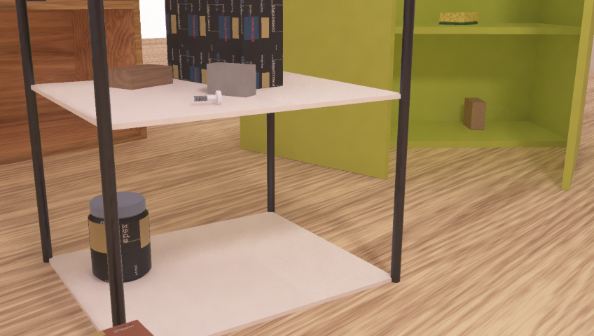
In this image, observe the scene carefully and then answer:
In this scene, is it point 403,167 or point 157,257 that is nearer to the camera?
point 403,167

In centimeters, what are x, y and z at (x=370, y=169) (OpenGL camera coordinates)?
(14.6, -0.3, -124.5)

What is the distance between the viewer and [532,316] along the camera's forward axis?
710 millimetres

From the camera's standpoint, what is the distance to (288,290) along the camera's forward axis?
0.76 meters

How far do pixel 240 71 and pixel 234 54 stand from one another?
6.2 cm

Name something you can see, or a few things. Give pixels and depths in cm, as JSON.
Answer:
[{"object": "jar", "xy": [129, 236], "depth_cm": 75.6}, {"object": "block", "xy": [140, 76], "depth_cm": 75.5}, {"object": "bolt", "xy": [210, 98], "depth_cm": 64.4}]

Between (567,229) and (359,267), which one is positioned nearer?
(359,267)

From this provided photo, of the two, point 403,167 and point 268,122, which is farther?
point 268,122

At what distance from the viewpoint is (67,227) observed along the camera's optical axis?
3.177ft

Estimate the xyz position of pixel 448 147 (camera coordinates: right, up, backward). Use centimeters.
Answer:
(36.1, 4.9, -150.1)

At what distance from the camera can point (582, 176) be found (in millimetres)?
1270

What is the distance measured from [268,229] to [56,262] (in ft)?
0.99

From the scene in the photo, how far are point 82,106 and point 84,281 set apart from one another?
0.817 ft

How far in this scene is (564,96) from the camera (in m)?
1.54

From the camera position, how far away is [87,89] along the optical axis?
745 mm

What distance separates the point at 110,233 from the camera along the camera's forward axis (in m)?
0.56

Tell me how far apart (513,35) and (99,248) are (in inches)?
51.89

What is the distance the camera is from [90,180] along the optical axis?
3.980 feet
